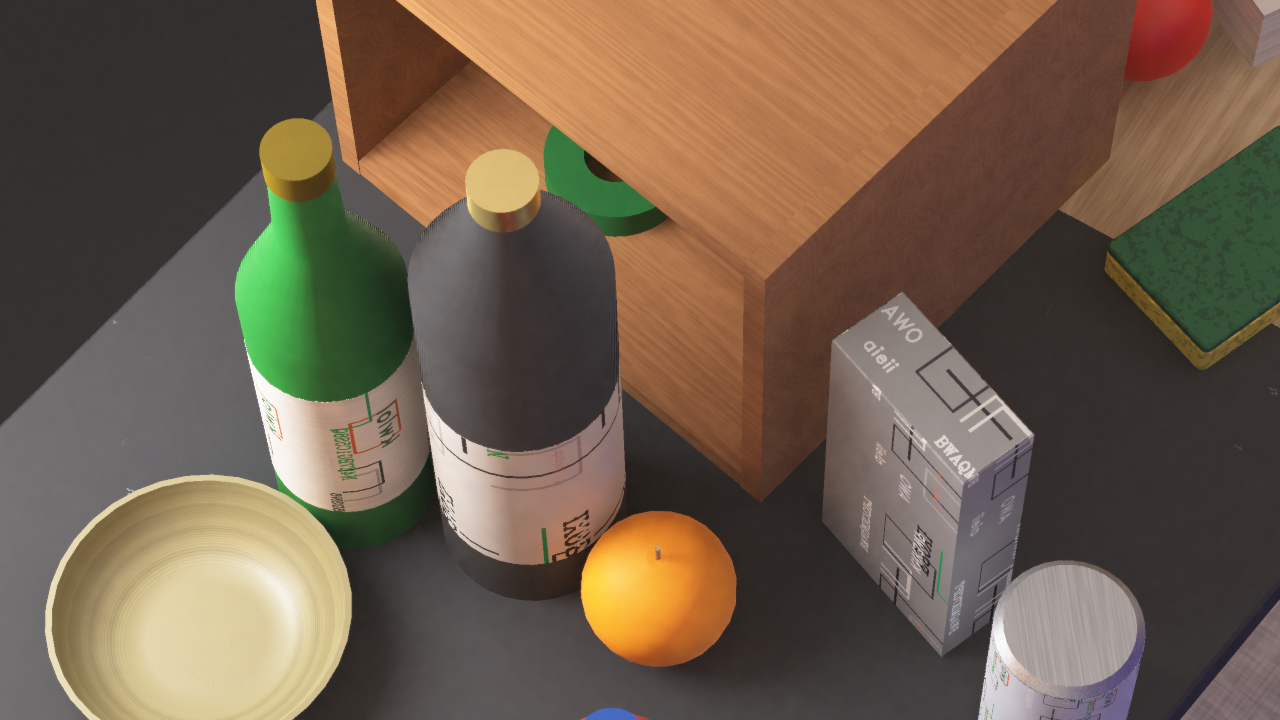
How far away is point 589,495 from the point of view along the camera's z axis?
171.6cm

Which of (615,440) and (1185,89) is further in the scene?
(1185,89)

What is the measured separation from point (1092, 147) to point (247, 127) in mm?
670

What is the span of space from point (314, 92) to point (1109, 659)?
2.980 feet

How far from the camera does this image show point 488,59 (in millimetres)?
1678

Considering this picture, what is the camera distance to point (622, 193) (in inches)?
73.18

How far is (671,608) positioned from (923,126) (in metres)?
0.249

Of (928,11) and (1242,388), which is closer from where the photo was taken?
(928,11)

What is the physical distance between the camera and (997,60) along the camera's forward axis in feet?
5.498

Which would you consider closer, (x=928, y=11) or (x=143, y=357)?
(x=928, y=11)

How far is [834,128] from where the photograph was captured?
1658mm

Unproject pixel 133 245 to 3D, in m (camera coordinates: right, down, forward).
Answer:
(-0.309, -0.070, 2.316)

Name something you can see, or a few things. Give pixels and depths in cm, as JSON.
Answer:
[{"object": "bowl", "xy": [199, 605], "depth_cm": 178.8}, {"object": "box", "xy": [923, 472], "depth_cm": 164.7}]

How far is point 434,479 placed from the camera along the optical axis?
1.815m

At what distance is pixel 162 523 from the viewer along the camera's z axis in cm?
179.4

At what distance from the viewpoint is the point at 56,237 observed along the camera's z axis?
2.230 m

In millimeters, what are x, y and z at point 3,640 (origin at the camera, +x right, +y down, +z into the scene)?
(-299, 132, 1786)
